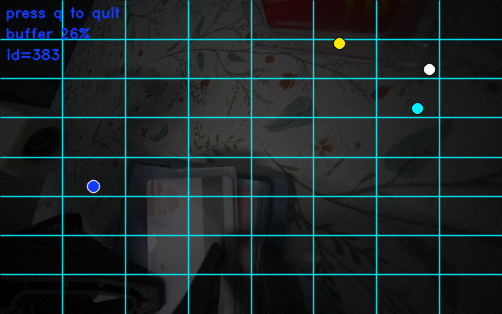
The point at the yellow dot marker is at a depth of 4.2 inches.
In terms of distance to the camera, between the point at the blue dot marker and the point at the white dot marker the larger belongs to the point at the blue dot marker.
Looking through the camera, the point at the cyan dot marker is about 3.3 inches away.
